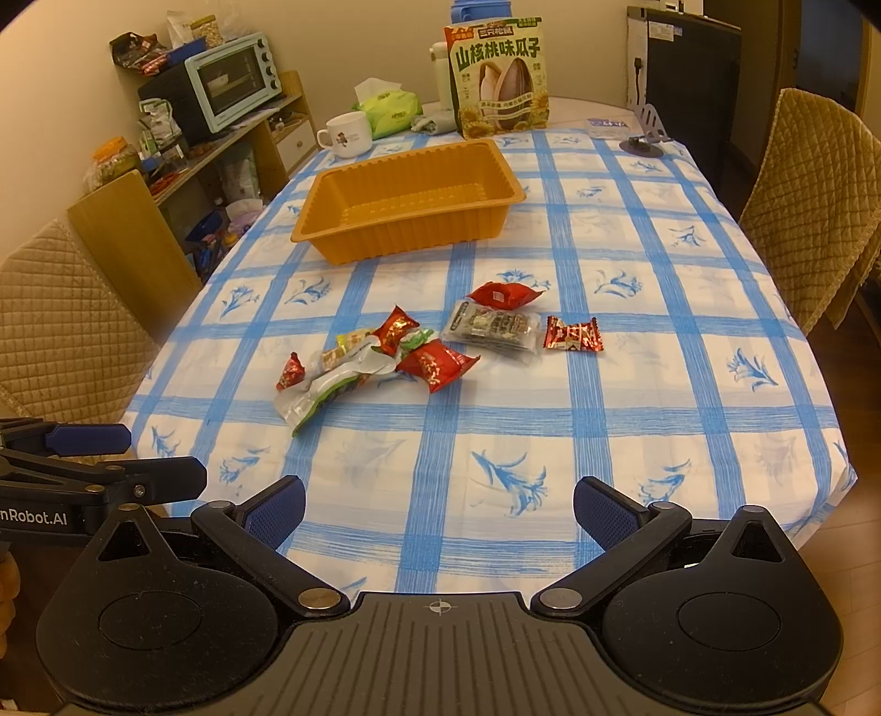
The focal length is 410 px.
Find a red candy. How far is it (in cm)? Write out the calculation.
Pixel: (433, 361)
Edges: (421, 345), (454, 380)
Size in the image = √((454 − 421)² + (380 − 345)²) = 48 px
Physical size ≈ 4.2 cm
Distance = focal length × physical size / size in the image = 410 × 4.2 / 48 = 35.9 cm
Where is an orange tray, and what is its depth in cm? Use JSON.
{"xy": [441, 195], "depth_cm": 57.5}
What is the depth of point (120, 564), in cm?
5.3
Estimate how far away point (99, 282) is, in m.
0.791
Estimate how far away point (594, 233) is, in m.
0.474
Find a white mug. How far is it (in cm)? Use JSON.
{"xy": [350, 135], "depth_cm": 70.5}
